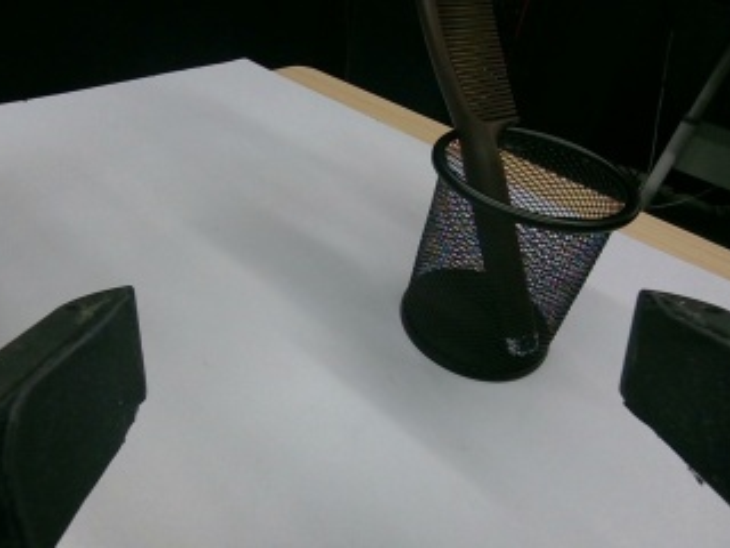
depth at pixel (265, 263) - 0.296 meters
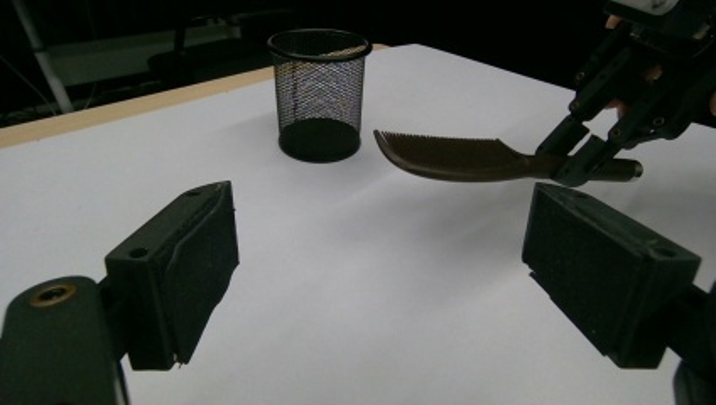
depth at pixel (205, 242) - 0.078 meters
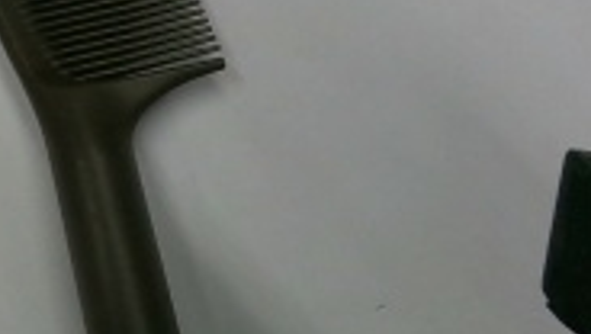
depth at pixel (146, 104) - 0.159 meters
